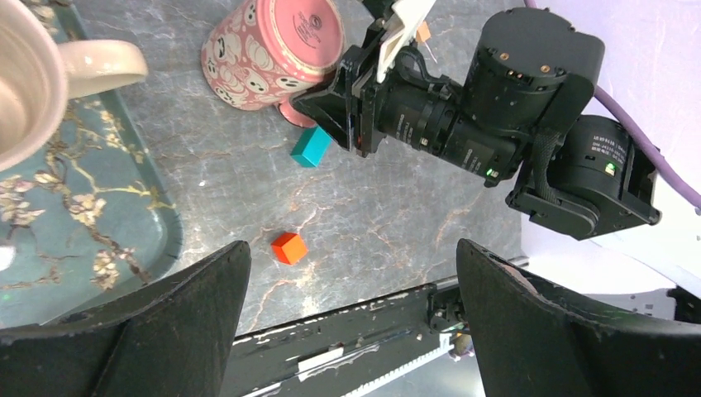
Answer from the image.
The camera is thirty-six centimetres above the table.
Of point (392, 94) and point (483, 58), point (483, 58) is higher.
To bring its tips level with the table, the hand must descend twenty-five centimetres.
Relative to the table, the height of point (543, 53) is twenty-eight centimetres.
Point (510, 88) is twenty-seven centimetres above the table.
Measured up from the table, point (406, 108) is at eighteen centimetres.
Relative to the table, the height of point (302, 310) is zero centimetres.
